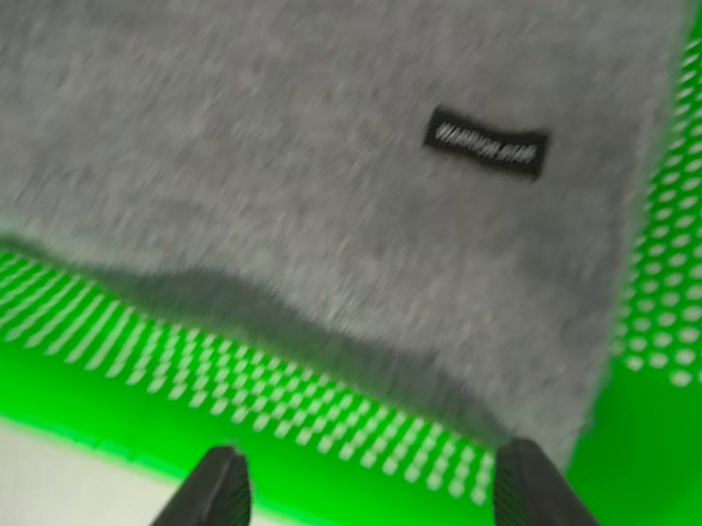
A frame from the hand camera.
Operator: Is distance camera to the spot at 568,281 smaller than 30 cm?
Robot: Yes.
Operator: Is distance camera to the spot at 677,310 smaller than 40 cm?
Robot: Yes.
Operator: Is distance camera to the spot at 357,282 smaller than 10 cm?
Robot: No.
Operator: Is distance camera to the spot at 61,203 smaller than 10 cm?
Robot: No.
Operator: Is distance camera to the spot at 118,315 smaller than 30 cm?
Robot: Yes.
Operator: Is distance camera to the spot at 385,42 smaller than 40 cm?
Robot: Yes.
